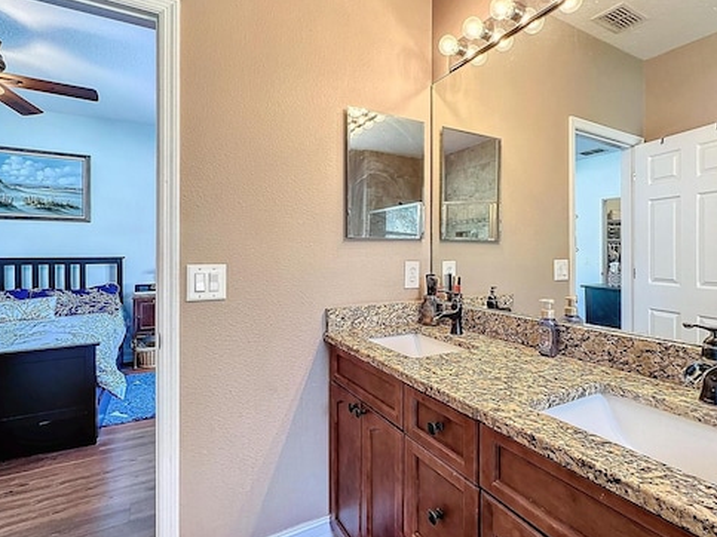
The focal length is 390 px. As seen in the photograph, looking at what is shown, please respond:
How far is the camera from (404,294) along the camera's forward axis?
6.05 ft

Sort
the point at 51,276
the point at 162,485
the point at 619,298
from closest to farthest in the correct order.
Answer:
1. the point at 619,298
2. the point at 162,485
3. the point at 51,276

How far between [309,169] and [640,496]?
4.63 feet

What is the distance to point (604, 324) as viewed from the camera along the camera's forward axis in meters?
1.19

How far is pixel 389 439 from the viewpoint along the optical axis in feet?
4.07

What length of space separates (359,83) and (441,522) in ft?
5.30

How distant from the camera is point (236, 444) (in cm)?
152

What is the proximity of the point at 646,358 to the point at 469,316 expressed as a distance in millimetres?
727

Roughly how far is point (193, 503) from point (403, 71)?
194 cm

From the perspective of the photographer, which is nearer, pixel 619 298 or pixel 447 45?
pixel 619 298

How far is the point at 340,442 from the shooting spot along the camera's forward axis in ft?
5.25

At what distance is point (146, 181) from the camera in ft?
15.5

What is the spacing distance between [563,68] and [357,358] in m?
1.30

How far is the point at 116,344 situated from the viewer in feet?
10.9

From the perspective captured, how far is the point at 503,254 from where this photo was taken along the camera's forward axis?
1677 mm

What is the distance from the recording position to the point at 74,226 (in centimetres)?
440

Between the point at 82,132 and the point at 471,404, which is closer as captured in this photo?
the point at 471,404

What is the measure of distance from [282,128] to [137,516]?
75.7 inches

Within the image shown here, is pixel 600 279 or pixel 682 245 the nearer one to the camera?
pixel 682 245

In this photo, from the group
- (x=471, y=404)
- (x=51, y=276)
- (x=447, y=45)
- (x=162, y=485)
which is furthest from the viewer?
(x=51, y=276)

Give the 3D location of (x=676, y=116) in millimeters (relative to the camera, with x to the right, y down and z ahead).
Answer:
(878, -420, 1015)

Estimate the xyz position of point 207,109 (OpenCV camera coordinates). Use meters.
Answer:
(-0.53, -0.57, 1.42)

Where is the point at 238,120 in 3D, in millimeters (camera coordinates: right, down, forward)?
(-435, -545, 1467)
